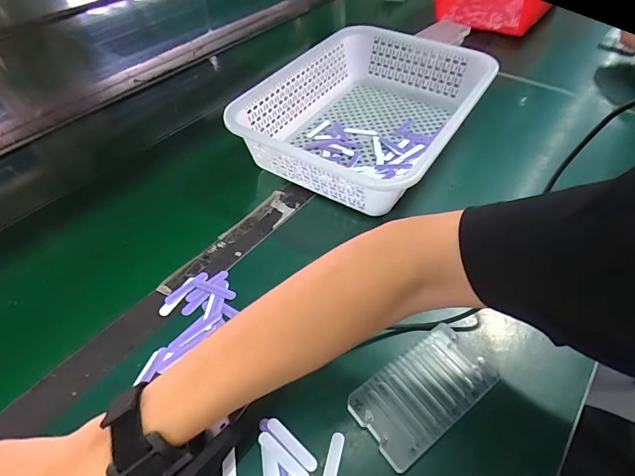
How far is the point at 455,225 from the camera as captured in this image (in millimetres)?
255

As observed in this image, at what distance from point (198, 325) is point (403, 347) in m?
0.201

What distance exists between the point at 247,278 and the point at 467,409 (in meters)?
0.251

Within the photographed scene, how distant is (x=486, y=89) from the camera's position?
55.2 cm

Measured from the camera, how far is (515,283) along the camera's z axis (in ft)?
0.836

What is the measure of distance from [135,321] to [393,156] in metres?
0.398

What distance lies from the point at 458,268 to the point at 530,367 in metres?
0.177

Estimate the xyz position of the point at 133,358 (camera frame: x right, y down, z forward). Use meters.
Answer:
(-0.173, 0.114, 0.366)

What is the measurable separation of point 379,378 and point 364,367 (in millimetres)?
22

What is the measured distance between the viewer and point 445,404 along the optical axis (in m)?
0.328

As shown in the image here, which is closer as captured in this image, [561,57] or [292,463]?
[292,463]

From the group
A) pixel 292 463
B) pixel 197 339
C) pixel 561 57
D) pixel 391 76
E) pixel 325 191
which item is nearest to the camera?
pixel 292 463

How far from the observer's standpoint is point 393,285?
0.250 m

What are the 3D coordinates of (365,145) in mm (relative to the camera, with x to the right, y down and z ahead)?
(73, -143, 595)

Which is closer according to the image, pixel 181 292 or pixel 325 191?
pixel 181 292

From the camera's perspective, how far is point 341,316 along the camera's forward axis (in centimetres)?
24.5

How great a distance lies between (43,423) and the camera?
0.329 meters

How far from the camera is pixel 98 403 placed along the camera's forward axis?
1.117 ft

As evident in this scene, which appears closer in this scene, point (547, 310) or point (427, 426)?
point (547, 310)

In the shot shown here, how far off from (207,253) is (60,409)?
0.650 feet

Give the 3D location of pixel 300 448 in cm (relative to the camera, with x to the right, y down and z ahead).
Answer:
(-1.4, 17.0, 31.3)

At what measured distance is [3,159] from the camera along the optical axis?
594 millimetres

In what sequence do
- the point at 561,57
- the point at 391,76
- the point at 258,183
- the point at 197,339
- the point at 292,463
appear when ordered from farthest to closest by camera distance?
1. the point at 561,57
2. the point at 391,76
3. the point at 258,183
4. the point at 197,339
5. the point at 292,463
